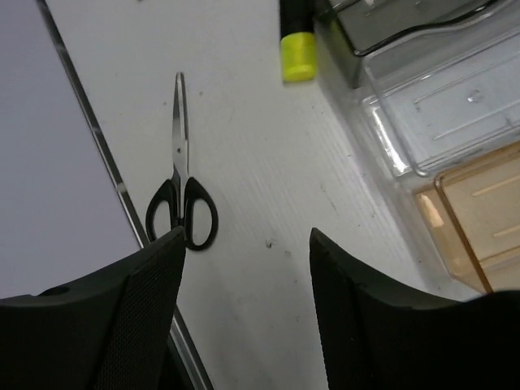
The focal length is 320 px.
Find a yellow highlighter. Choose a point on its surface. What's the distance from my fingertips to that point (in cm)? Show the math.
Where the fingertips would meet: at (246, 235), depth ≈ 14.9 cm
Yellow highlighter: at (296, 28), depth ≈ 24.8 cm
Ahead = object depth - fingertip depth = 24.8 - 14.9 = 9.9 cm
Right of the fingertips ≈ 3.5 cm
Down from the fingertips ≈ -15.1 cm
Straight-line distance = √(ahead² + right² + down²) = √(9.9² + 3.5² + (-15.1)²) = 18.4 cm
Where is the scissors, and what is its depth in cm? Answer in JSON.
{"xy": [181, 190], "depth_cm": 27.3}
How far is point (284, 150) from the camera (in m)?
0.261
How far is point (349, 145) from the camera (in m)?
0.250
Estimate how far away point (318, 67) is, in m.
0.258
